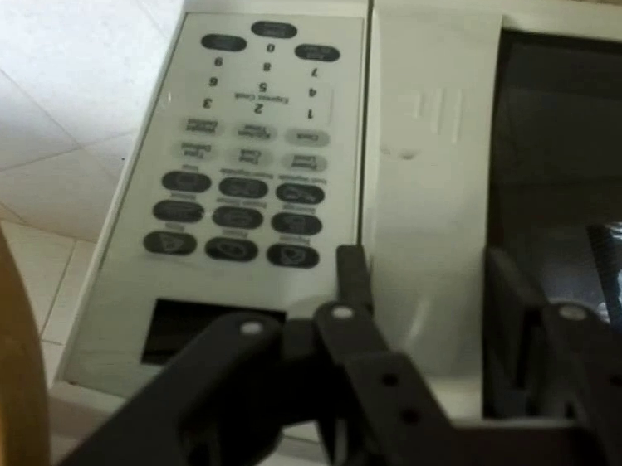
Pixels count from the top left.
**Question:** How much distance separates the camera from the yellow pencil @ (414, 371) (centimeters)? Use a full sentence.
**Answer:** I can't see the yellow pencil here.

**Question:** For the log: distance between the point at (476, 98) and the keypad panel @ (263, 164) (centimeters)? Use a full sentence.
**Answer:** The distance of the point at (476, 98) from the keypad panel @ (263, 164) is about 8.5 centimetres.

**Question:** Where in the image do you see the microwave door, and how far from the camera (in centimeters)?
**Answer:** (429, 114), 22.2 centimetres

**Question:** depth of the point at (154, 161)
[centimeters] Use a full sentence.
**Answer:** The distance between the lens and the point at (154, 161) is 20.5 centimetres.

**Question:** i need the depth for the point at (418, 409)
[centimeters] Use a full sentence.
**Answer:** The point at (418, 409) is at a depth of 9.0 centimetres.

